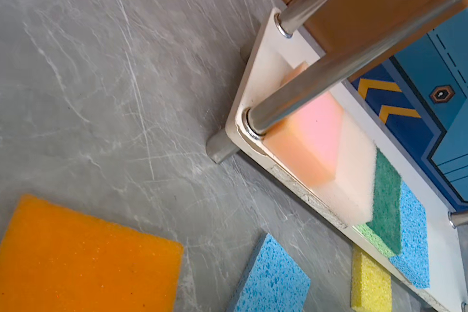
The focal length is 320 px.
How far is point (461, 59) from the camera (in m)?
0.61
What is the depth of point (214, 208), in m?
0.32
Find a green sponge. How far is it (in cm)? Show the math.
Position in the image: (382, 229)
Edges: (377, 249), (380, 152)
Size in pixels = √((380 - 377)² + (249 - 152)²) = 97 px
Physical size ≈ 11.8 cm
Distance from the camera = focal length · physical size / size in pixels = 320 · 11.8 / 97 = 38.9 cm
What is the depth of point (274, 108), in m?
0.27
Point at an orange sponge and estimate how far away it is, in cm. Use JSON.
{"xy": [83, 276], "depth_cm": 20.7}
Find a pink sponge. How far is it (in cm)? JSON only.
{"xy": [347, 193], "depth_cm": 31.9}
